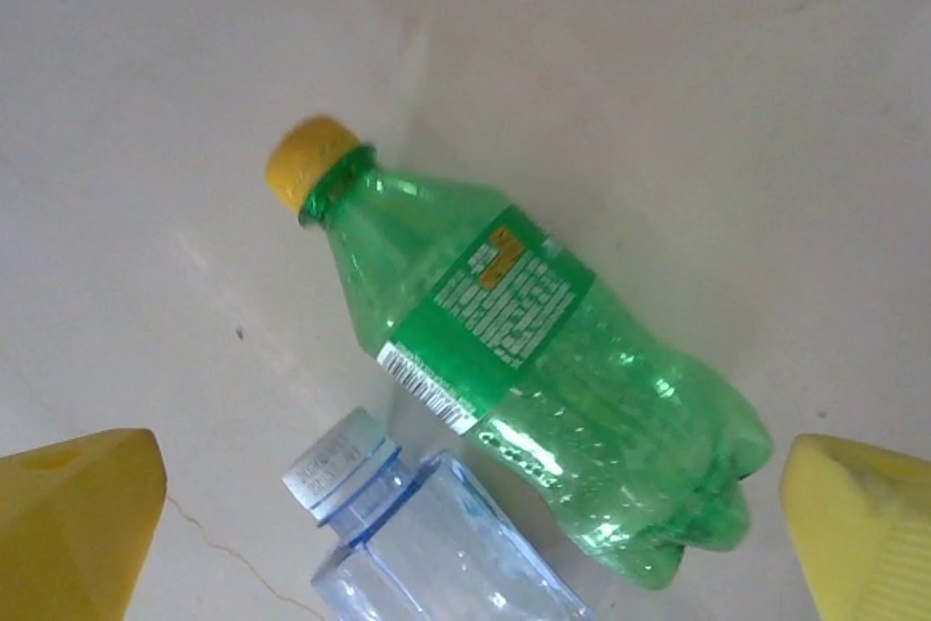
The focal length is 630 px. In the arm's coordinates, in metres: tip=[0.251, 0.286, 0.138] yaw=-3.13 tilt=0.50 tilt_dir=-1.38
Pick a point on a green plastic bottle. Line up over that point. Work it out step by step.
Green plastic bottle: pixel (487, 318)
Spot straight below the gripper: (495, 380)
Offset right in the picture ≈ -0.002 m
Offset up in the picture ≈ 0.015 m
Picture right, in the arm's axes = (cos(yaw), sin(yaw)) = (cos(-3.13), sin(-3.13)) = (-1.000, -0.012)
Picture up, in the arm's axes = (-sin(yaw), cos(yaw)) = (0.012, -1.000)
Move = offset right × picture right + offset up × picture up = -0.002 × (-1.000, -0.012) + 0.015 × (0.012, -1.000) = (0.002, -0.015) m
Goal = tip + move = (0.251, 0.286) + (0.002, -0.015) = (0.253, 0.271) m
Distance to move = √(0.002² + (-0.015)²) = 0.015 m
Lined up to begin with (within 0.02 m)? 0.015 < 0.02, so yes
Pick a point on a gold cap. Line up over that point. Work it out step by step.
Gold cap: pixel (320, 141)
Spot straight below the gripper: (495, 380)
Offset right in the picture ≈ -0.051 m
Offset up in the picture ≈ 0.063 m
Picture right, in the arm's axes = (cos(yaw), sin(yaw)) = (cos(-3.13), sin(-3.13)) = (-1.000, -0.012)
Picture up, in the arm's axes = (-sin(yaw), cos(yaw)) = (0.012, -1.000)
Move = offset right × picture right + offset up × picture up = -0.051 × (-1.000, -0.012) + 0.063 × (0.012, -1.000) = (0.052, -0.062) m
Goal = tip + move = (0.251, 0.286) + (0.052, -0.062) = (0.303, 0.224) m
Distance to move = √(0.052² + (-0.062)²) = 0.081 m
Lined up to begin with (within 0.02 m)? 0.081 ≥ 0.02, so no
